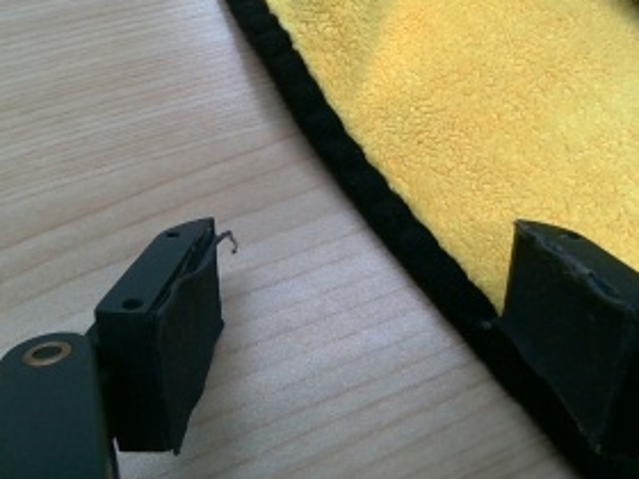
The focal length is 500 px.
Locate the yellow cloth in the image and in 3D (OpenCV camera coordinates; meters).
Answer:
(562, 122), at (0.067, -0.032, 0.136)

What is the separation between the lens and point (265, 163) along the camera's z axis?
127mm

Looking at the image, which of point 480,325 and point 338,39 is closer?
point 480,325

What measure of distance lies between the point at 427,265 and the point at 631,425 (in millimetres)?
57

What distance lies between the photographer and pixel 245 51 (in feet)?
0.476

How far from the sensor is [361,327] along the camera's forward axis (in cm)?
10.7

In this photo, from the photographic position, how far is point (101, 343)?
7.0 centimetres

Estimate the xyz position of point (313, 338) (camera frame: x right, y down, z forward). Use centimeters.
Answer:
(-0.1, 2.1, 10.6)

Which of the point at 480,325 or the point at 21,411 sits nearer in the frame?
the point at 21,411

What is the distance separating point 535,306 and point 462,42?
0.101 meters

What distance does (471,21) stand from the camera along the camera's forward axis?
0.505ft

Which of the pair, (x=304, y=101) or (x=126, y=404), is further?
(x=304, y=101)

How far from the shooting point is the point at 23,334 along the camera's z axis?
10.4cm

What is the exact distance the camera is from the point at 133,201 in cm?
12.0

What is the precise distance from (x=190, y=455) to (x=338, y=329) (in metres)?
0.039

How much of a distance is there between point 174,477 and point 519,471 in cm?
6.6

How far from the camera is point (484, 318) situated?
0.356 ft

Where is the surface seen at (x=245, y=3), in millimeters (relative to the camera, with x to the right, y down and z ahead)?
(-23, -72, 151)
